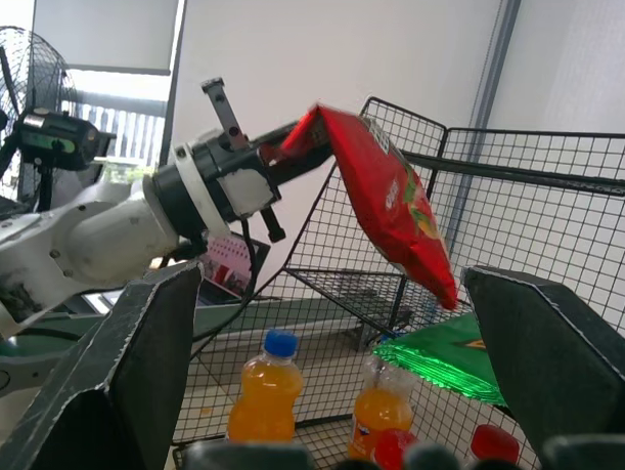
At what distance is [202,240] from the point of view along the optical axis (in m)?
0.259

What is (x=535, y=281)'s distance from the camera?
0.081 metres

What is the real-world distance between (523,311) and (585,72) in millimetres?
853

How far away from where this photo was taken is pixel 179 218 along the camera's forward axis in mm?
247

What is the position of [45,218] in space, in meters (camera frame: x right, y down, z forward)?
(-0.156, -0.010, 0.232)

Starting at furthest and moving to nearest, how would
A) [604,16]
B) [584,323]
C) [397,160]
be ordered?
1. [604,16]
2. [397,160]
3. [584,323]

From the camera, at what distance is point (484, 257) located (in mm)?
861

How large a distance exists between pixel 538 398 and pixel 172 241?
21.3 centimetres

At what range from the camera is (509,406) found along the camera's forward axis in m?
0.086

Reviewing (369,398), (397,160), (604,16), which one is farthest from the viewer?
(604,16)

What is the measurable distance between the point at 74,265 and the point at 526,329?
23.5 centimetres

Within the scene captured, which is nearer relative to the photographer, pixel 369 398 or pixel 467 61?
pixel 369 398

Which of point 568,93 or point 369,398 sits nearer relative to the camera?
point 369,398

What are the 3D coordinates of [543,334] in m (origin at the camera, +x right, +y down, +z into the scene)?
(0.042, 0.018, 0.075)

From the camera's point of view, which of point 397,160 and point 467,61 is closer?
point 397,160

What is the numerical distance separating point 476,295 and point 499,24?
2.969 feet

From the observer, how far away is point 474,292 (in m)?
0.101

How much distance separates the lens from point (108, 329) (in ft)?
0.218

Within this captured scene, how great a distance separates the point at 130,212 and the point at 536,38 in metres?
0.890

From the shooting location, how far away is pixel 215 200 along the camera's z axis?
244 mm

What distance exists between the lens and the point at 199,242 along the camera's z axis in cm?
25.9

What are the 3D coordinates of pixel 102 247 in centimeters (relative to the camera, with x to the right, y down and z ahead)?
(-12.1, 0.7, 23.1)

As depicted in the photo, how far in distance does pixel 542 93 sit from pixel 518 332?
875 millimetres
